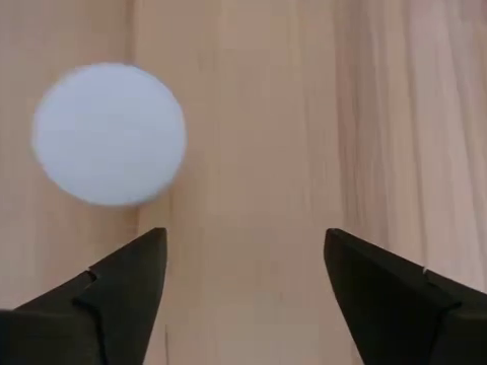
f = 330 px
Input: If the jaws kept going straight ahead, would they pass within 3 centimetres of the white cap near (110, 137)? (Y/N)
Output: N
